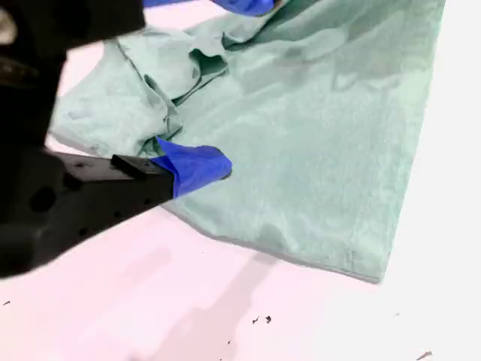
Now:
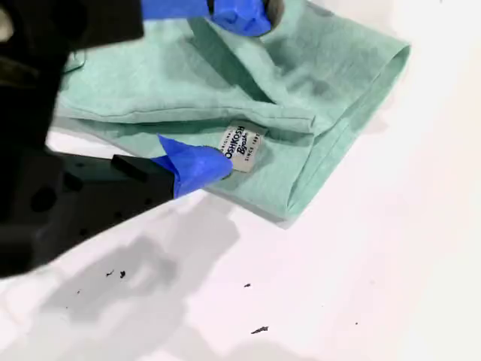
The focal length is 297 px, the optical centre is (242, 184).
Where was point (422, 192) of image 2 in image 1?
out of view
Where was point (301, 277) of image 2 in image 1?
[449, 296]
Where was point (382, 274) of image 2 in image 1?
out of view
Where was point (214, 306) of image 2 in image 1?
[366, 340]
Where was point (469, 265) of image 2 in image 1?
out of view
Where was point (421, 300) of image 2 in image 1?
out of view
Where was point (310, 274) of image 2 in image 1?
[457, 291]
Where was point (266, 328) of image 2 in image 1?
[429, 353]
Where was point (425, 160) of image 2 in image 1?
out of view
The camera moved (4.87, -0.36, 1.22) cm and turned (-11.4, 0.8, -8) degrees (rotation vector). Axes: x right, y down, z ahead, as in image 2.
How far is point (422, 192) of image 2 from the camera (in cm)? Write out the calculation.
Same point in image 1: out of view, so can't triangulate
Depth: about 9.8 cm
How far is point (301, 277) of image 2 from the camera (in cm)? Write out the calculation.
Same point in image 1: (449, 296)
Lens distortion: small
Corrected for the turn = (449, 296) rotated by (11.4, -0.8, 8) degrees = (418, 257)
Parallax in x = 418 - 301 = 117 px
Pixels from centre = 418 - 242 = 176 px
Depth = (focal length * move right - pixels from centre * move ahead) / parallax = (297 * 4.87 - 176 * 1.22) / 117 = (1446.39 - 214.72) / 117 = 1231.67 / 117 = 10.5 cm
